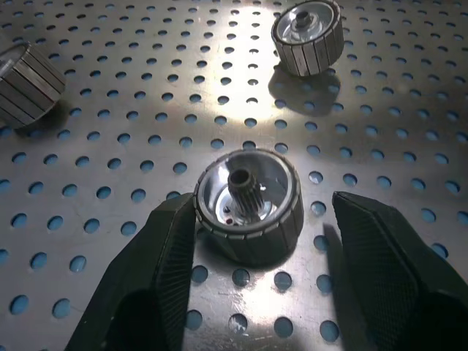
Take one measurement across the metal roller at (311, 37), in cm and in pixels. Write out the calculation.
Real size ≈ 3.5 cm
Edge pixels: (275, 43), (342, 33)
Apparent size = √((342 − 275)² + (43 − 33)²) = 68 px
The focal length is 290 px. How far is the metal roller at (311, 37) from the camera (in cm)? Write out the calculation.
Distance = focal length × real size ÷ apparent size = 290 × 3.5 ÷ 68 = 14.9 cm
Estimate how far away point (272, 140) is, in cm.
14.1
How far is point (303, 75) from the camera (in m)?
0.168
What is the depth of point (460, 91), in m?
0.157
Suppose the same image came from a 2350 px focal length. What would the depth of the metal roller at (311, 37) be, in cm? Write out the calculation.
Distance = focal length × real size ÷ apparent size = 2350 × 3.5 ÷ 68 = 121.0 cm
